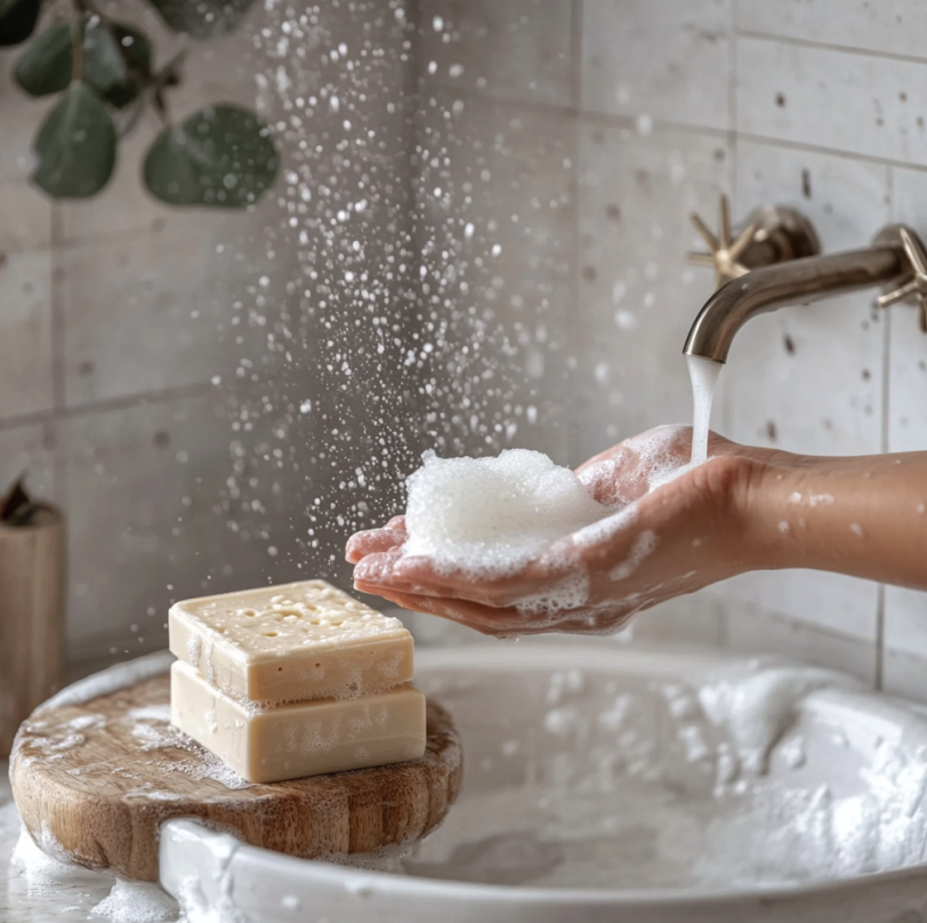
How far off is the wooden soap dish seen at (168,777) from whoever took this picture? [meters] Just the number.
0.804
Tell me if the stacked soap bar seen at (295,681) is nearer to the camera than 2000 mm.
Yes
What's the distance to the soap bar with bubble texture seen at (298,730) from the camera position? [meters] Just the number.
0.798
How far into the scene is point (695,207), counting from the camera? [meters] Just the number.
1.097
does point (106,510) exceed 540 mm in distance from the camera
Yes
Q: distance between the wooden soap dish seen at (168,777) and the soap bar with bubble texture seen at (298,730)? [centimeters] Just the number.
5.3
